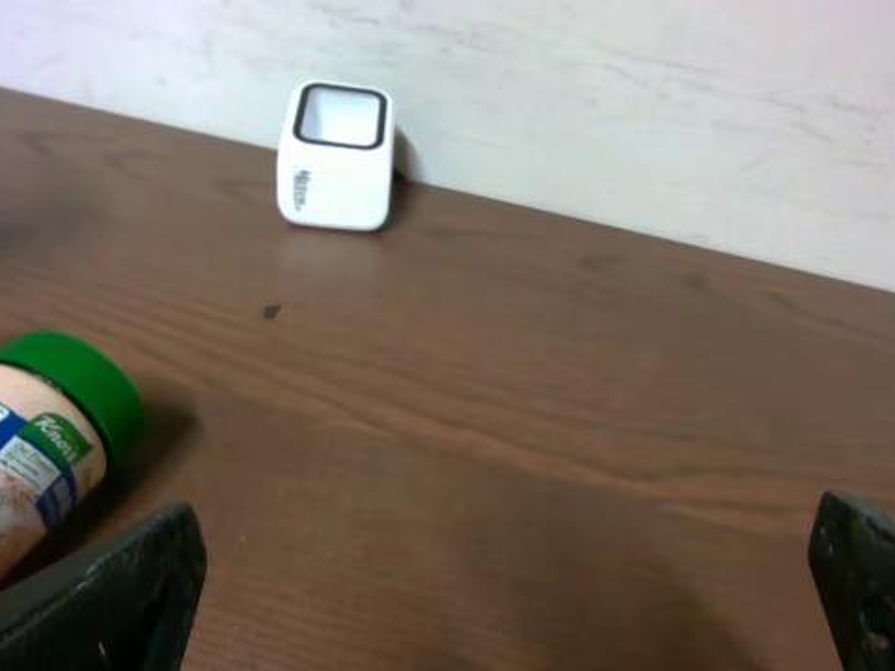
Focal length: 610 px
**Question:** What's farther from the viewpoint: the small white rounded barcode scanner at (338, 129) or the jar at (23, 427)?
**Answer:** The small white rounded barcode scanner, by depth.

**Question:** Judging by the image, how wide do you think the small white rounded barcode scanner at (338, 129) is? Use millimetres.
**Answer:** 86 mm wide.

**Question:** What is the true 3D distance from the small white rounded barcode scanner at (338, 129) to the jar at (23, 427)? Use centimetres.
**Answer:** That's roughly 34.8 cm.

